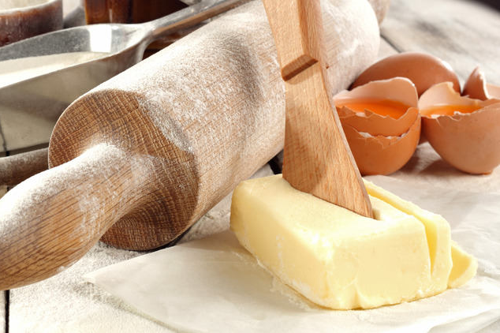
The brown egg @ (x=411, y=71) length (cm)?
5.3 cm
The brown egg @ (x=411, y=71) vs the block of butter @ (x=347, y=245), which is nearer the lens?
the block of butter
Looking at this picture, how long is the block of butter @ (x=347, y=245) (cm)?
9.8 cm
